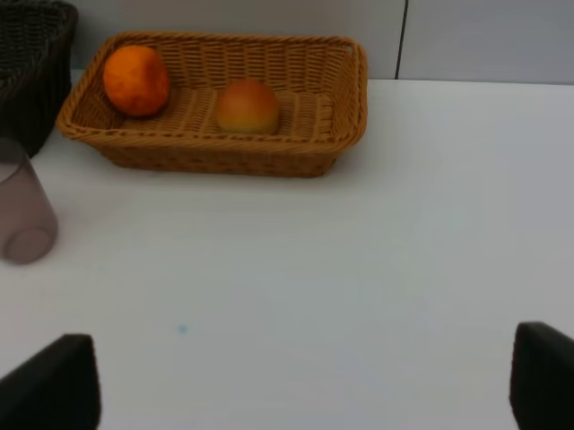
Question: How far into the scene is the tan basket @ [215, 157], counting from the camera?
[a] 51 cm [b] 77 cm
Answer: [a] 51 cm

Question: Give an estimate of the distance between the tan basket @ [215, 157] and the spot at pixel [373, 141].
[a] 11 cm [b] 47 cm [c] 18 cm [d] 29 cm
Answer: [c] 18 cm

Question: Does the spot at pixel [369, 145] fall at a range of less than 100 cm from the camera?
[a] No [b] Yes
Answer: [b] Yes

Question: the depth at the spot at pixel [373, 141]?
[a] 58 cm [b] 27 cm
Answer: [a] 58 cm

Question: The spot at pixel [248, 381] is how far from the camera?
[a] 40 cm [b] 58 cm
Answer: [a] 40 cm

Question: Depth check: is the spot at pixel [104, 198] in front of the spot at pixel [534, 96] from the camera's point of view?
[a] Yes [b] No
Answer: [a] Yes

